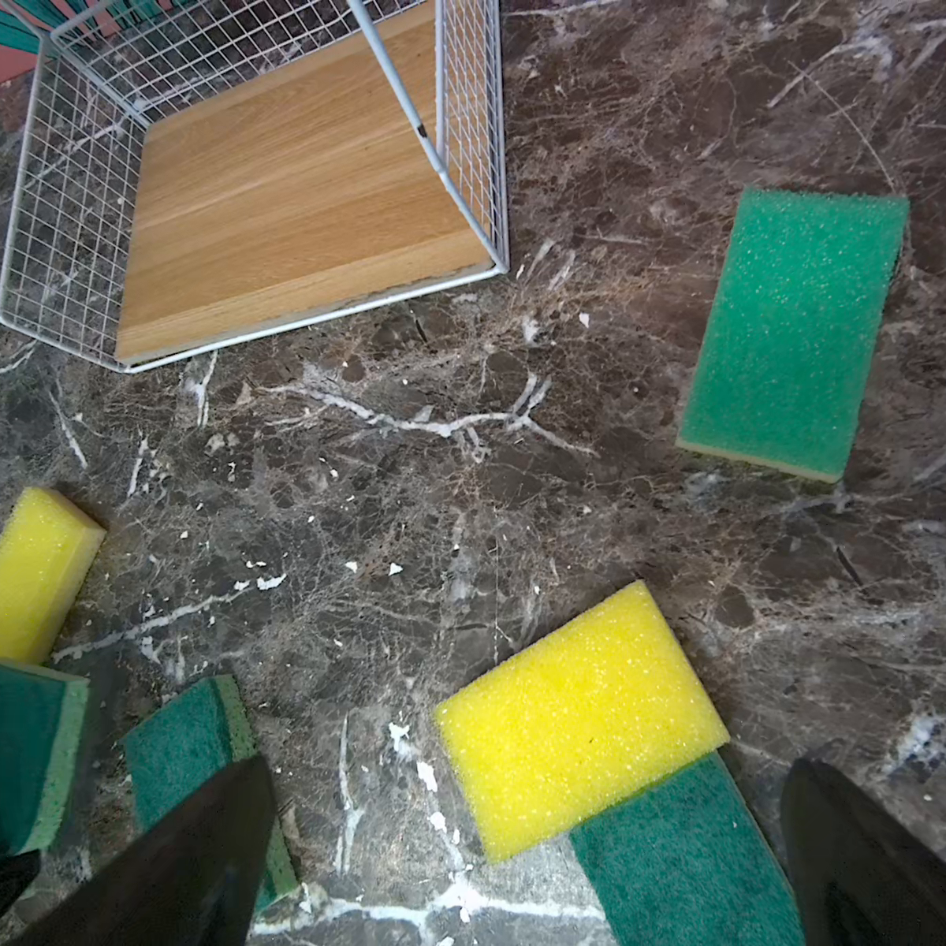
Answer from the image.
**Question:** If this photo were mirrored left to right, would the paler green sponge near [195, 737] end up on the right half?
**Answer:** Yes.

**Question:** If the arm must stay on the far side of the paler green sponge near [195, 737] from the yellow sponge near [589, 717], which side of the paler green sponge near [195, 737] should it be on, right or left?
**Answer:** Left.

